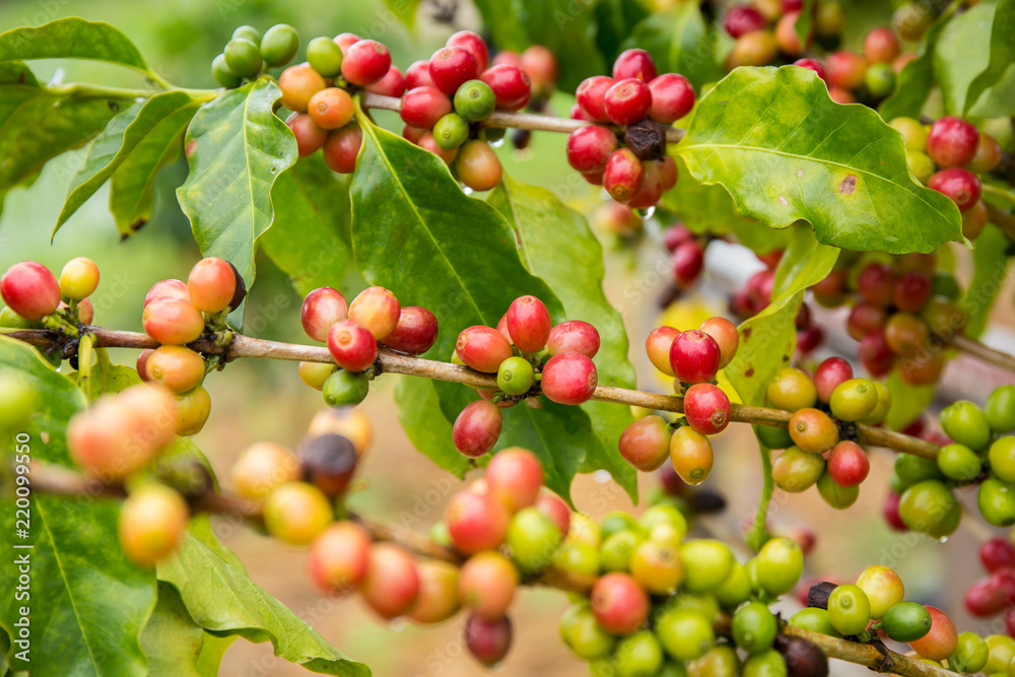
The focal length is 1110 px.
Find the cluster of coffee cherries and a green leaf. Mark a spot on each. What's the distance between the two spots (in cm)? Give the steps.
Cluster of coffee cherries: at (186, 326), depth ≈ 26.6 cm
Green leaf: at (581, 297), depth ≈ 35.3 cm
Gap in the image plane ≈ 10.1 cm
Depth gap = 35.3 - 26.6 = 8.7 cm
Distance = sqrt(gap in the image plane^2 + depth gap^2) = sqrt(10.1^2 + 8.7^2) = 13.3 cm
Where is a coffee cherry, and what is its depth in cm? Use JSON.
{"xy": [151, 524], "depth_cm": 19.6}
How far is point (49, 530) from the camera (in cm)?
26.3
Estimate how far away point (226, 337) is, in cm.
27.7
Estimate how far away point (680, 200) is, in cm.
40.1
